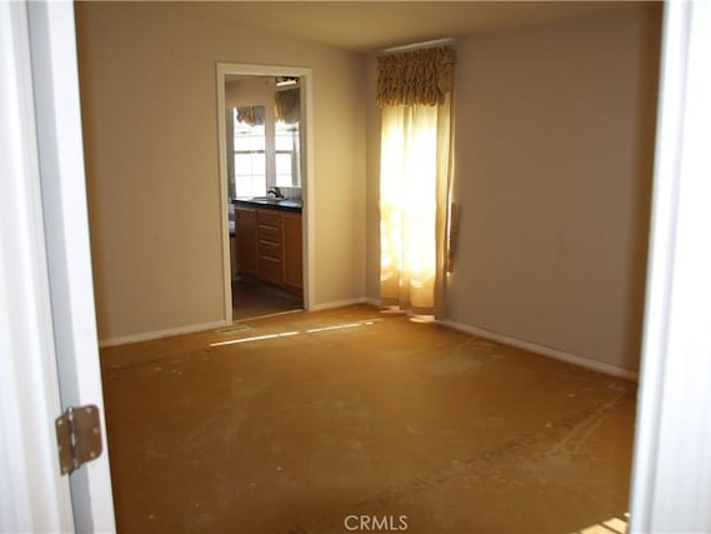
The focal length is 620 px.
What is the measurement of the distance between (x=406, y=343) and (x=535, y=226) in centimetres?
125

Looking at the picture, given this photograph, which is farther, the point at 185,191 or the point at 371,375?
the point at 185,191

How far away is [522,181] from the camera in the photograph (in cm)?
435

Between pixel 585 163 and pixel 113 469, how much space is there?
10.6 feet

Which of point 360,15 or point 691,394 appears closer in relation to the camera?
point 691,394

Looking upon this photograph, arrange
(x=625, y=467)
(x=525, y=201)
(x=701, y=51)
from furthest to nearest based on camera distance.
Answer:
(x=525, y=201) > (x=625, y=467) > (x=701, y=51)

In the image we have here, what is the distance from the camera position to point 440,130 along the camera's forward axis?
481 centimetres

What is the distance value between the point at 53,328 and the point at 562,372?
11.9ft

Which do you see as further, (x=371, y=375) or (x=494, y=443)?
(x=371, y=375)

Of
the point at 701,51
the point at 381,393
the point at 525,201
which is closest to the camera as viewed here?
the point at 701,51

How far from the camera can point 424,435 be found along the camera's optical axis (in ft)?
10.1

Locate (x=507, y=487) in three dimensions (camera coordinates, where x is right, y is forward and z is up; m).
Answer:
(0.64, 2.61, -0.93)

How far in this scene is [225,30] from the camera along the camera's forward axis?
4.70 m

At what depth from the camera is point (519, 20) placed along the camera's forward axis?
403 centimetres

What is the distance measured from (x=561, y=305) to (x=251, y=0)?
2.91 m

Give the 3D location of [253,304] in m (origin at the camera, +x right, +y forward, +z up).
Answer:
(-0.97, 5.82, -0.36)

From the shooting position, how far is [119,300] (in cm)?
449

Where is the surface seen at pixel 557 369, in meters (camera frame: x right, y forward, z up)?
(1.32, 4.04, -0.67)

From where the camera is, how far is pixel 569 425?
3.22 meters

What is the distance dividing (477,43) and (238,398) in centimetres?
302

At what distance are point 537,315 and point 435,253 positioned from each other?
39.6 inches

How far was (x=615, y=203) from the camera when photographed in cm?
383

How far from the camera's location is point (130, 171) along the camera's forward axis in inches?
174
